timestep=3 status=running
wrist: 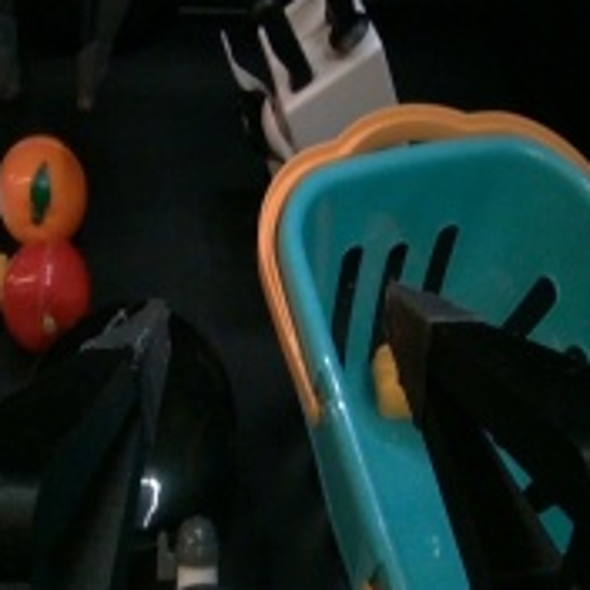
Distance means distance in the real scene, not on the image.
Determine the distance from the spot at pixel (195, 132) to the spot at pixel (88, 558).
379mm
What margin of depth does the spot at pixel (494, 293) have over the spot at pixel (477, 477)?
216mm
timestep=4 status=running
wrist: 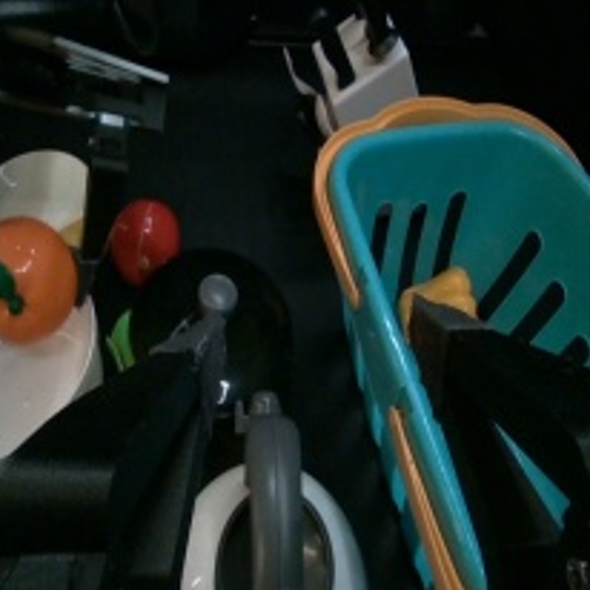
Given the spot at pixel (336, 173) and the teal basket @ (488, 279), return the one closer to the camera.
The spot at pixel (336, 173)
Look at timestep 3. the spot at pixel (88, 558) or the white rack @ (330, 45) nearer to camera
The spot at pixel (88, 558)
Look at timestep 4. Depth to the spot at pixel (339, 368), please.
359mm
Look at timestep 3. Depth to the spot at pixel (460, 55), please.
578mm
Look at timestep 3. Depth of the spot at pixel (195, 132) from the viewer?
450mm
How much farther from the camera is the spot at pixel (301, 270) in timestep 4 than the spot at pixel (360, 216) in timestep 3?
117mm
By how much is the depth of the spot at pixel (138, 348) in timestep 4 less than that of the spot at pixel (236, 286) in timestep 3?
81mm
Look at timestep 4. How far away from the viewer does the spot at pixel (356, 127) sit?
303mm
